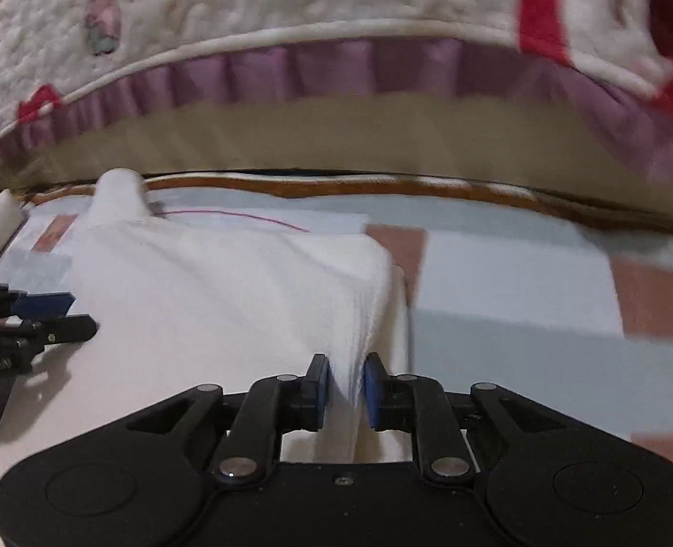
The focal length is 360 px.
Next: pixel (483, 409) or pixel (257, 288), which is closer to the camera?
Pixel (483, 409), it seems.
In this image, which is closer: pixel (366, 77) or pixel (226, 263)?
The closer one is pixel (226, 263).
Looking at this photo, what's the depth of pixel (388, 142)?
Pixel (388, 142) sits about 281 millimetres away.
